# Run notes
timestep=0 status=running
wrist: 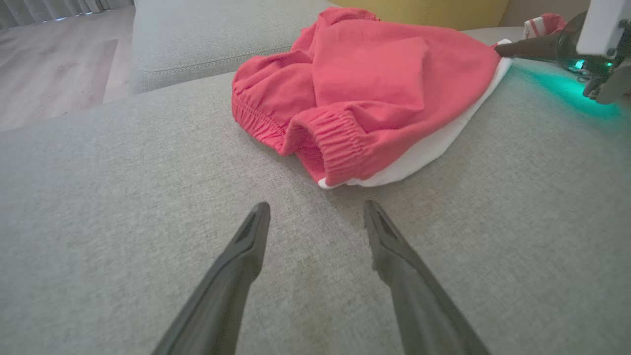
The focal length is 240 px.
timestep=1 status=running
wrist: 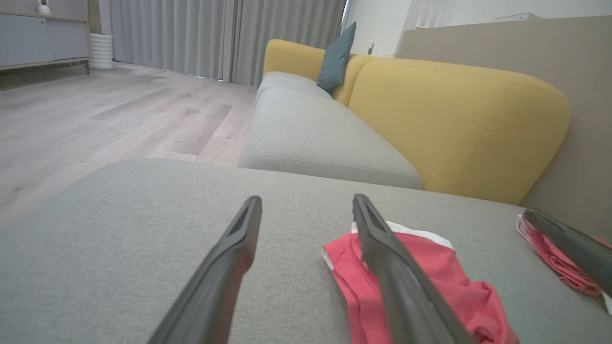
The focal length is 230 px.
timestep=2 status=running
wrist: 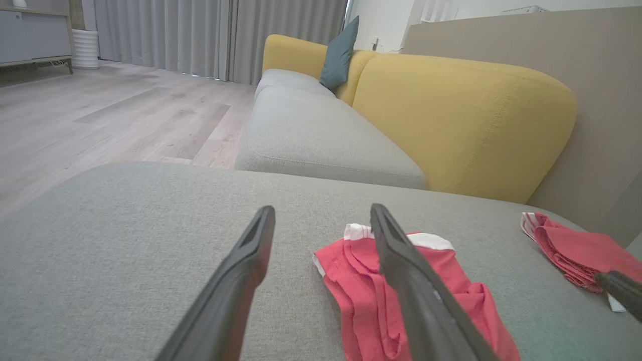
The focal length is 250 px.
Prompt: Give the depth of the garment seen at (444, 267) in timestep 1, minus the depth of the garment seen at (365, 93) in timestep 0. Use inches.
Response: 3.7

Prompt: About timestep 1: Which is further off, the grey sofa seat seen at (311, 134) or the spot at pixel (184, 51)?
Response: spot at pixel (184, 51)

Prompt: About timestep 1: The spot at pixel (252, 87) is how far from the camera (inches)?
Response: 130.8

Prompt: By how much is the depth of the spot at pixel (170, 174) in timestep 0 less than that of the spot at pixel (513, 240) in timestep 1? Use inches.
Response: 9.2

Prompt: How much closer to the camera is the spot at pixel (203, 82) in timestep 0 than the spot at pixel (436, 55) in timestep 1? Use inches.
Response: 39.7

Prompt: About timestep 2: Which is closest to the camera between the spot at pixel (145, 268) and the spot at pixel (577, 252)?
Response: spot at pixel (145, 268)

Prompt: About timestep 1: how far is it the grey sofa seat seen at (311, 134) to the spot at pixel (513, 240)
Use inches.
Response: 21.7

